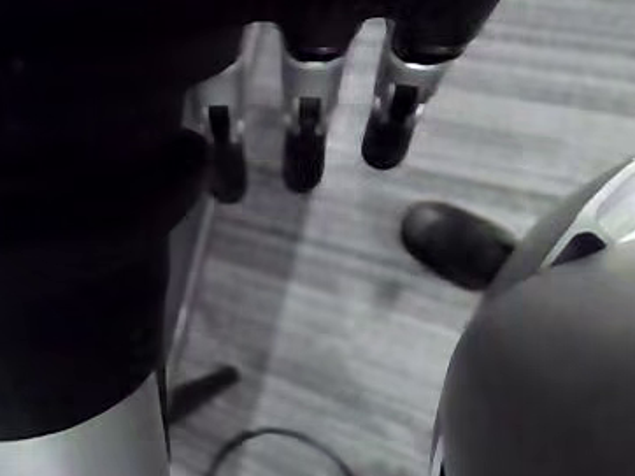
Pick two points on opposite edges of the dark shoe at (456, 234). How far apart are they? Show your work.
Actual size: about 6.9 cm
Edges: (438, 272), (468, 212)
Size in the image = sqrt((468 - 438)^2 + (272 - 212)^2) = 67 px
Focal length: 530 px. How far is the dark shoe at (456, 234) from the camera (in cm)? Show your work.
Distance = focal length * actual size / size in the image = 530 * 6.9 / 67 = 54.6 cm
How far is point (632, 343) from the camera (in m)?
0.09
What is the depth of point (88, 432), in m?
0.08
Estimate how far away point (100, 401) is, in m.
0.07
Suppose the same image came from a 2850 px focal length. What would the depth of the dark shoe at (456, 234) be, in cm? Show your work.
Distance = focal length * actual size / size in the image = 2850 * 6.9 / 67 = 293.5 cm
